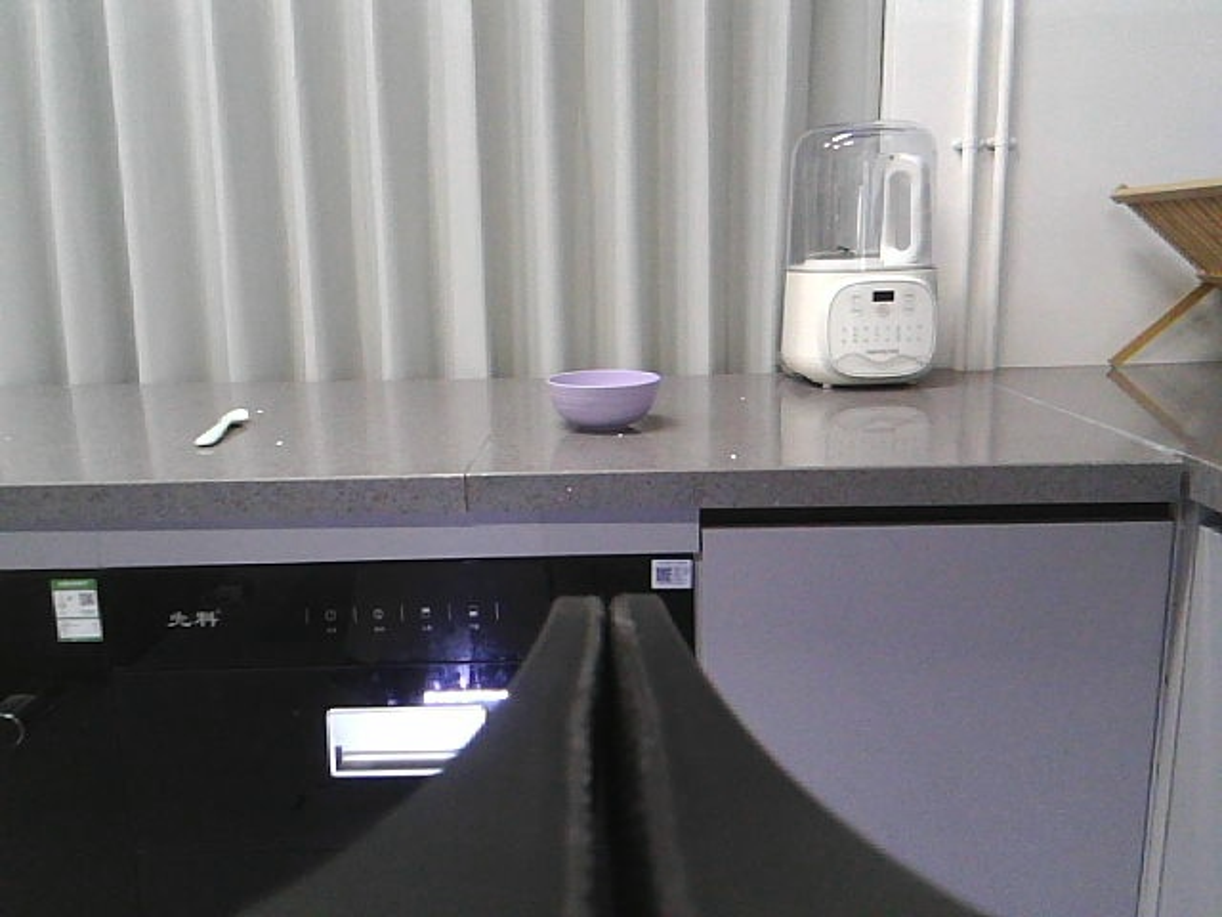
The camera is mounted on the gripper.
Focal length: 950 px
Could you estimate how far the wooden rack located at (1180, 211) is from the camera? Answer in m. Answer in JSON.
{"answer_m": 1.332}
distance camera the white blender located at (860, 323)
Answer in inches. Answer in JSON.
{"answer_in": 51.1}
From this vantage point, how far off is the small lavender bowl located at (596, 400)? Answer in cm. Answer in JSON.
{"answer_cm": 105.0}
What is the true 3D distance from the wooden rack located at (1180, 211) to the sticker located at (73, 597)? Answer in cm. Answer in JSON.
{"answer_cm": 145.2}
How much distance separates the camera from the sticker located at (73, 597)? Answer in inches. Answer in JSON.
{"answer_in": 37.0}
